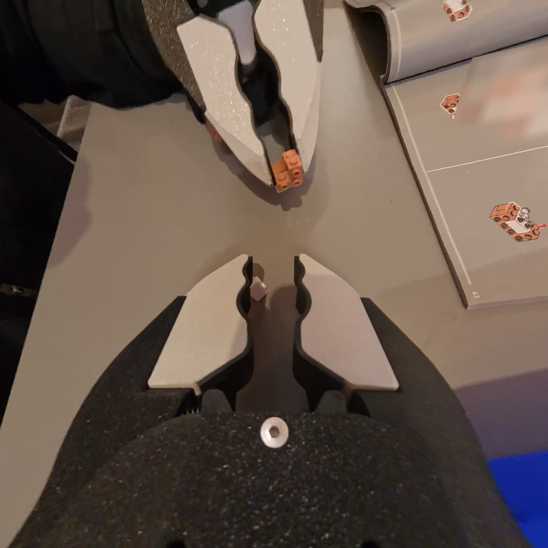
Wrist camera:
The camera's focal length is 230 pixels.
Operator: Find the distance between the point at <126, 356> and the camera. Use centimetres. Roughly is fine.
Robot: 7
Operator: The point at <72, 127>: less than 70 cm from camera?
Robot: No.
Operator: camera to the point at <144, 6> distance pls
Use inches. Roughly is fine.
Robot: 5
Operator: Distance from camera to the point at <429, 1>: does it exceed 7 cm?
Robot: Yes.
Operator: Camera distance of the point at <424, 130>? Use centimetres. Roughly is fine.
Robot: 17
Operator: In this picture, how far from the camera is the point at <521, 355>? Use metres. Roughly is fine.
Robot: 0.12
